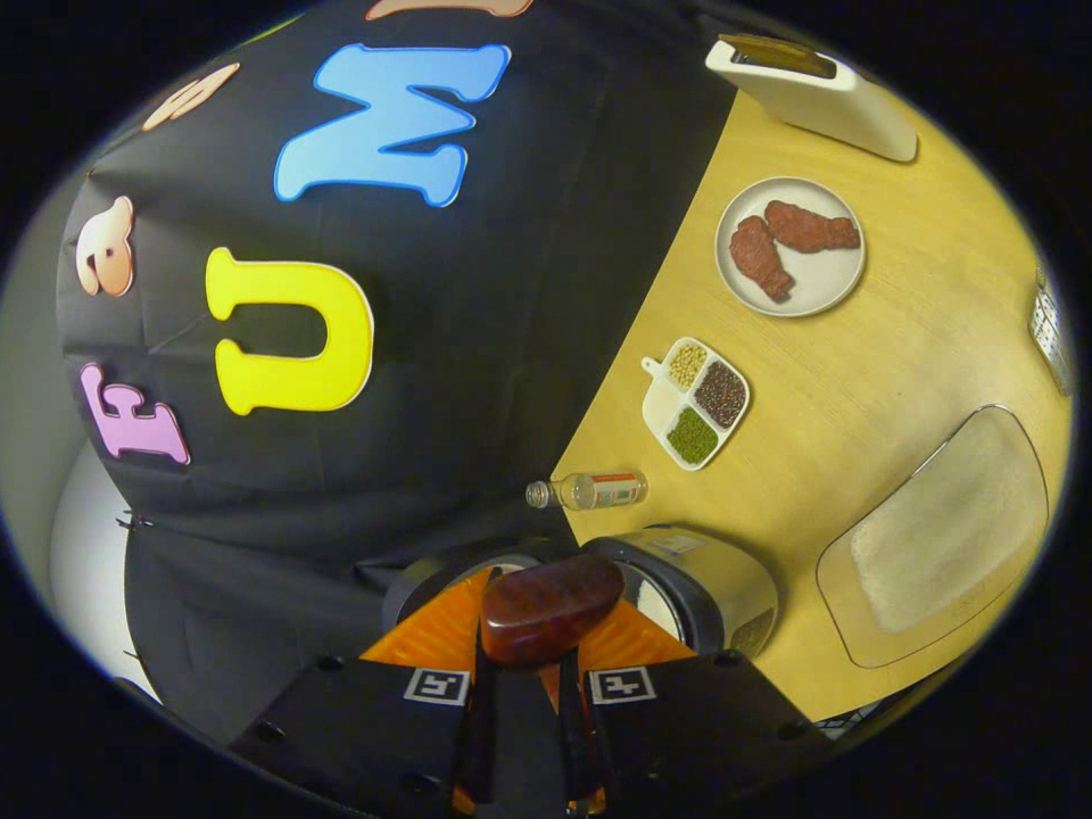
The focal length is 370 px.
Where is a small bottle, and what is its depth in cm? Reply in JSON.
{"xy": [588, 490], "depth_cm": 51.0}
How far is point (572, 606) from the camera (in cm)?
7.3
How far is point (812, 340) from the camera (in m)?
0.304
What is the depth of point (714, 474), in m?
0.446
